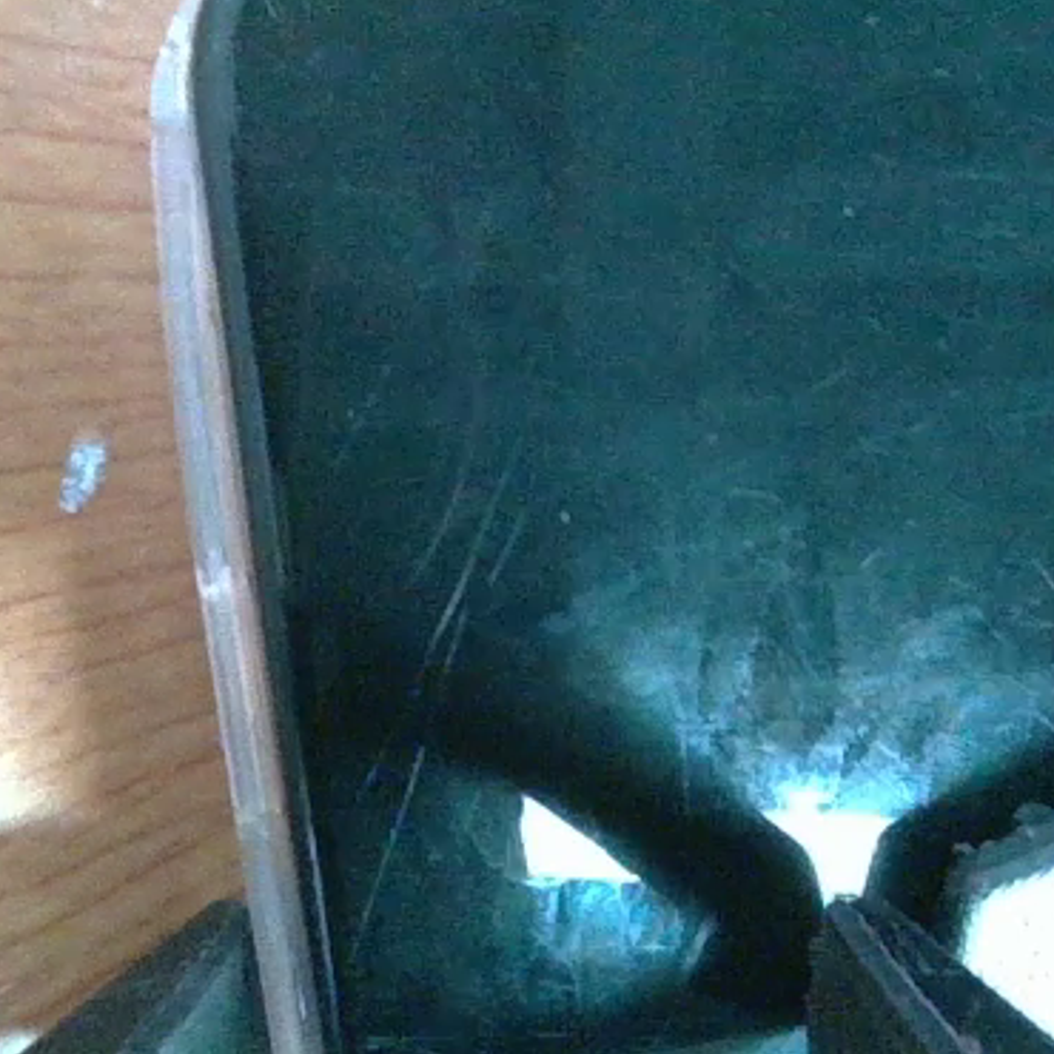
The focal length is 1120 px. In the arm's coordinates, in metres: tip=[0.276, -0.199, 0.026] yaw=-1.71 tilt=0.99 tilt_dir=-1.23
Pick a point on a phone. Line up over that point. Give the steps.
Phone: at (625, 243)
Spot straight below the gripper: (545, 969)
Gap right in the image ≈ -0.003 m
Gap up in the image ≈ 0.059 m
Image right, in the arm's axes = (cos(yaw), sin(yaw)) = (cos(-1.71), sin(-1.71)) = (-0.139, -0.990)
Image up, in the arm's axes = (-sin(yaw), cos(yaw)) = (0.990, -0.139)
Move = gap right × image right + gap up × image up = -0.003 × (-0.139, -0.990) + 0.059 × (0.990, -0.139) = (0.059, -0.005) m
New position = tip + move = (0.276, -0.199) + (0.059, -0.005) = (0.335, -0.204) m
Length of the move = √(0.059² + (-0.005)²) = 0.059 m
Lined up before moving (within 0.02 m)? 0.059 ≥ 0.02, so no
